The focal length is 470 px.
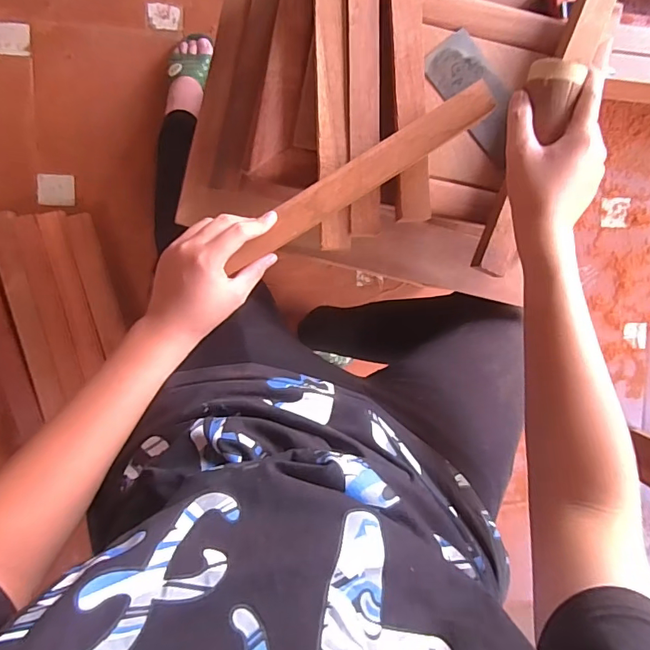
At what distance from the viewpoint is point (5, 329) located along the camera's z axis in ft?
3.31

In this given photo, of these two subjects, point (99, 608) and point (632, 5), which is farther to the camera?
point (632, 5)

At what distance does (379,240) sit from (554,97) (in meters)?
0.25

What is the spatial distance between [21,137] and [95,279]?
332 mm

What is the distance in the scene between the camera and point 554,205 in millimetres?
393

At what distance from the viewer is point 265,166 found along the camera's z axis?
505 mm

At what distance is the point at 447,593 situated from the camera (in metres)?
0.29

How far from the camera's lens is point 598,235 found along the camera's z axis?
1.12 m

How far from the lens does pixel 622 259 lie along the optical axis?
1.13 m

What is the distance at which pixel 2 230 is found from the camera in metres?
0.98

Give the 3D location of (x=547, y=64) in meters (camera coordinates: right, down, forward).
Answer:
(0.195, -0.228, 0.400)

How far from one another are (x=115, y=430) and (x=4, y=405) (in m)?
0.82

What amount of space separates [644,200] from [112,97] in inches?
49.56

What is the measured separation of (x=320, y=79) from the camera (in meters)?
0.48

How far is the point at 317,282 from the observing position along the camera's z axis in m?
1.06

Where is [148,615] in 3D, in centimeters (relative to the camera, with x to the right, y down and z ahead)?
(-8.4, 13.9, 23.3)

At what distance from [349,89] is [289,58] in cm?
8.0

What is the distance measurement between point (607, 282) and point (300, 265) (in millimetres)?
749

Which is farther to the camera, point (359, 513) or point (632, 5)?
point (632, 5)

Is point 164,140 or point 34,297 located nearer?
point 164,140

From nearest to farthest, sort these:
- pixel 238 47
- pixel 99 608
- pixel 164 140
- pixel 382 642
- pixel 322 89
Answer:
pixel 99 608, pixel 382 642, pixel 322 89, pixel 238 47, pixel 164 140

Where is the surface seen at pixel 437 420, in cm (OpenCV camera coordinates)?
(10.9, 9.2, 45.4)

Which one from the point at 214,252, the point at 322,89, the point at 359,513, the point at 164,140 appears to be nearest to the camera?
the point at 359,513
